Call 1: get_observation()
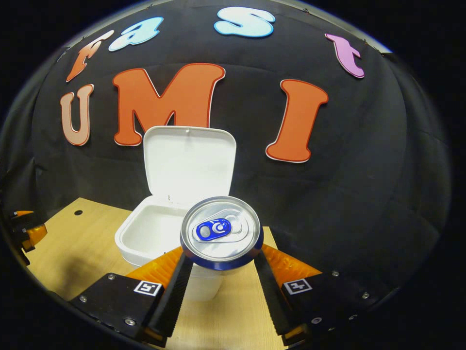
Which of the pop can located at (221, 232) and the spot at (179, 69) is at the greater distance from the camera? the spot at (179, 69)
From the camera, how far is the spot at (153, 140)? 27.6 centimeters
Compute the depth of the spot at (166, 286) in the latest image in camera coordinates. 6.7 centimeters
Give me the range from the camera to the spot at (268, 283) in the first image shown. 7.8 centimeters
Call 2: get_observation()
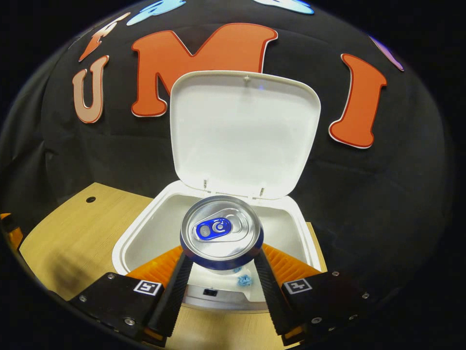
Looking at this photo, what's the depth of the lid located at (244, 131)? 19.0 centimeters
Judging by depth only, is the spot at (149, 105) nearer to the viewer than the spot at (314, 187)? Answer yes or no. yes
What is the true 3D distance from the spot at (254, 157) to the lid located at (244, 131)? 4.2 centimeters
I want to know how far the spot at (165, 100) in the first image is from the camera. 35.4 centimeters
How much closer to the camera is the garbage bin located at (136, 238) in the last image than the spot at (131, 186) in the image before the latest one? 39.2 centimeters
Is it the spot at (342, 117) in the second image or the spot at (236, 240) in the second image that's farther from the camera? the spot at (342, 117) in the second image
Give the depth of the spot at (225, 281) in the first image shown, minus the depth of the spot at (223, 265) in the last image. 26.5 centimeters
